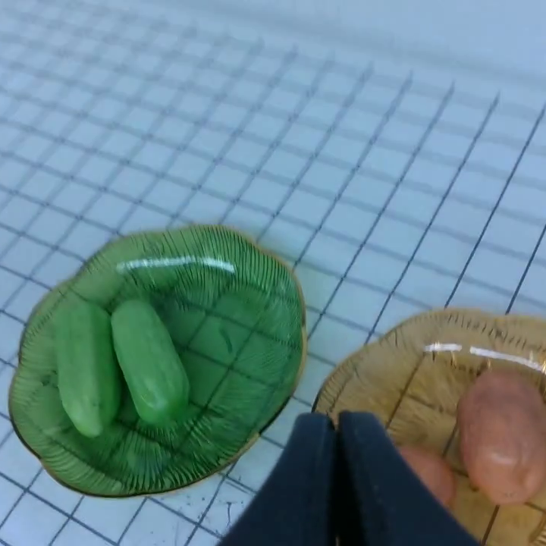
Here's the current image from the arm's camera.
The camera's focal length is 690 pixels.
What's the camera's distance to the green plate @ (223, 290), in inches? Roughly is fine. 24in.
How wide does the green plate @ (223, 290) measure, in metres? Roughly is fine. 0.24m.
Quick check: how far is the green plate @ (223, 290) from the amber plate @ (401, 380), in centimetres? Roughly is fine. 18cm.
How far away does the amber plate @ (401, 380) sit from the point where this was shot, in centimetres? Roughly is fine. 55cm.
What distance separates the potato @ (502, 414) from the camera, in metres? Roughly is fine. 0.46m.
